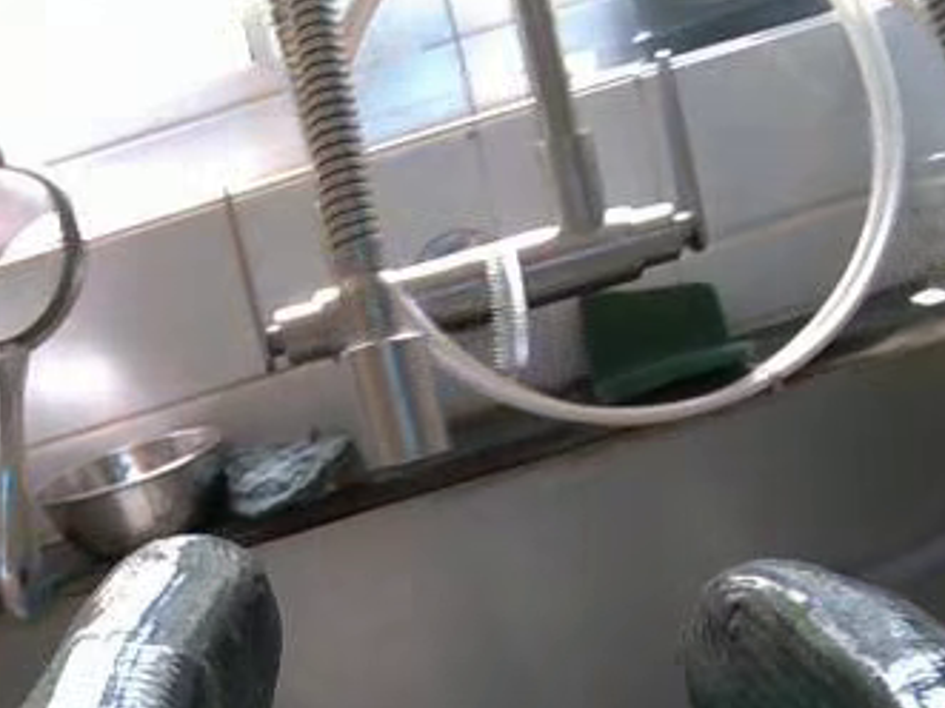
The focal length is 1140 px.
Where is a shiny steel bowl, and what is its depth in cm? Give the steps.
Location: (141, 492)
Opposite edges: (59, 526), (220, 462)
Apparent size = √((220 − 59)² + (526 − 462)²) = 173 px
Real size ≈ 7.3 cm
Distance from the camera = focal length × real size ÷ apparent size = 1140 × 7.3 ÷ 173 = 48.1 cm
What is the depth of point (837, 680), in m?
0.076
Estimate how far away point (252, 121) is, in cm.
57.2
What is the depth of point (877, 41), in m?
0.473
